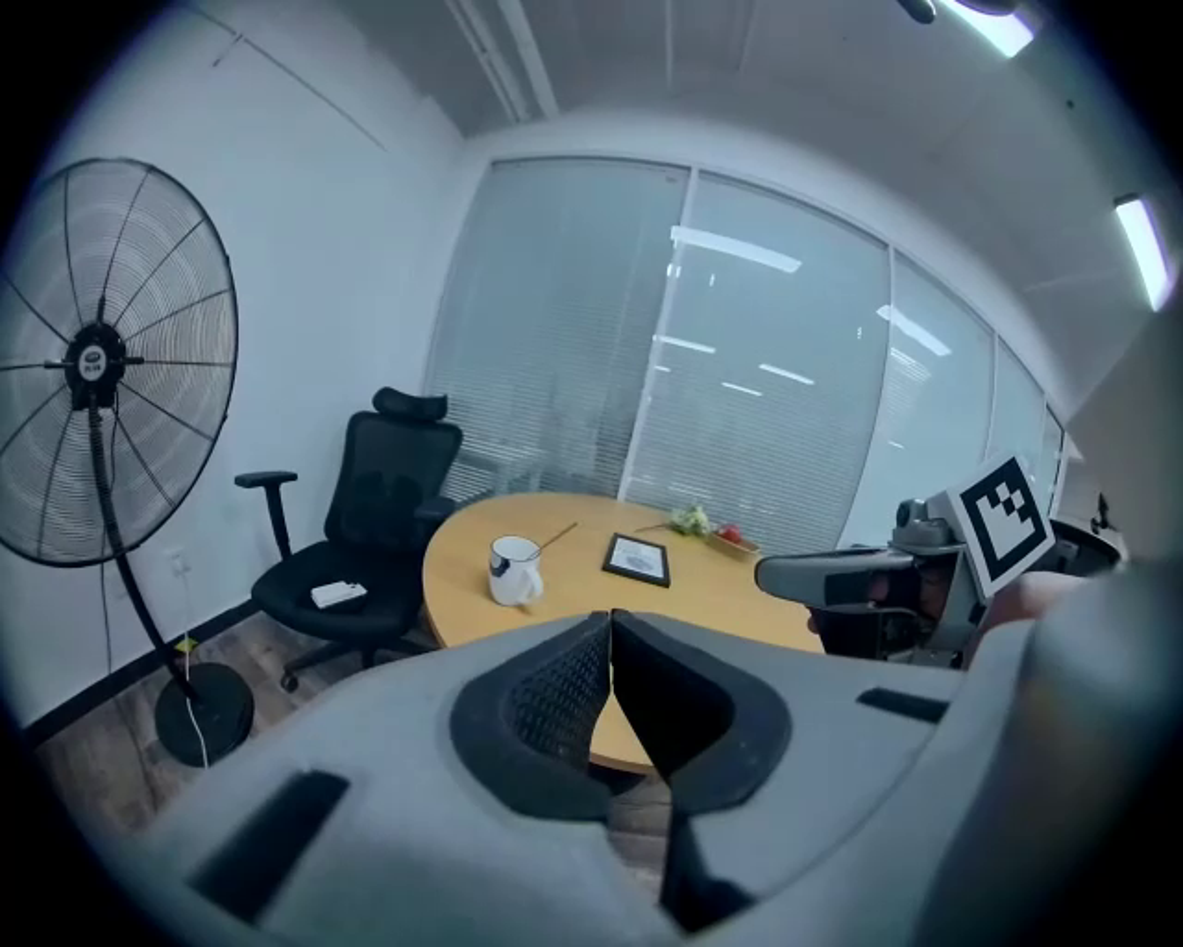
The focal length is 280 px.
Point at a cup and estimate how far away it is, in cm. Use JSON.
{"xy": [514, 583], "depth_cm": 38.7}
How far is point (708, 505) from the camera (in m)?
1.11
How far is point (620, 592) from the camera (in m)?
0.51
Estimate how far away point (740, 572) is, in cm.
70.1
